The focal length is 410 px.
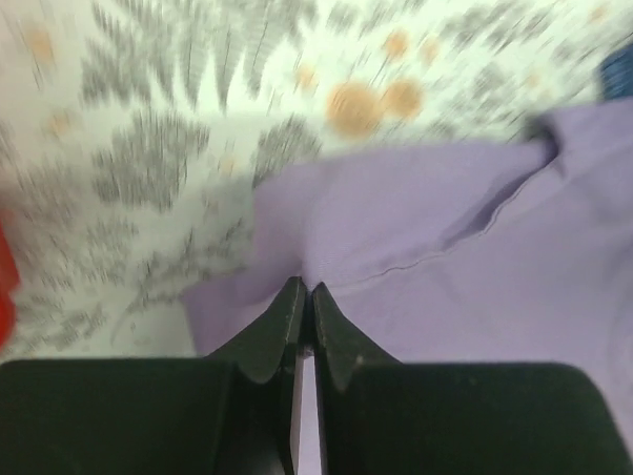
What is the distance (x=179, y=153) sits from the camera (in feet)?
0.834

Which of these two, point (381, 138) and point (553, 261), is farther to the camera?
point (553, 261)

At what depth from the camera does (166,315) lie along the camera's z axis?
0.263m

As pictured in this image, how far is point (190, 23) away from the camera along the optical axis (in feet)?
0.812

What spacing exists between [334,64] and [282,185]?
0.091 meters

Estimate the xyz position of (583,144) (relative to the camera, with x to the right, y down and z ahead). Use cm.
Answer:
(21.4, -7.5, 33.0)

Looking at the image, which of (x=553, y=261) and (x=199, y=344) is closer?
(x=199, y=344)

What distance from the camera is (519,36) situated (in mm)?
325

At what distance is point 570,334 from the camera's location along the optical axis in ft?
1.259

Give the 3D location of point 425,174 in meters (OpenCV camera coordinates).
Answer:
(0.078, -0.045, 0.298)

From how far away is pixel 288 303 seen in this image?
4.49 inches

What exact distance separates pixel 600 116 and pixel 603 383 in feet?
0.849

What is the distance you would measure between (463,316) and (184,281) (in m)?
0.222

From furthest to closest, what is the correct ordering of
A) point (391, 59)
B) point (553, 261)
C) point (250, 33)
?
point (553, 261) > point (391, 59) > point (250, 33)

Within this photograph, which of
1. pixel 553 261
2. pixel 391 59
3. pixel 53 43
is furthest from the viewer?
pixel 553 261

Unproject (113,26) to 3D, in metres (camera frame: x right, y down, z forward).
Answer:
(-0.118, -0.122, 0.234)

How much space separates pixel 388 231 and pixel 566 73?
0.702 ft

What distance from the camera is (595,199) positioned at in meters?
0.363

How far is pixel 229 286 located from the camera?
268mm

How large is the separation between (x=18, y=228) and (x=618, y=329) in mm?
508

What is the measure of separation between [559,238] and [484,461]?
39.2 cm

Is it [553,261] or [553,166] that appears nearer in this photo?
[553,166]

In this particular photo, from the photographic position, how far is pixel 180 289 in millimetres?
264
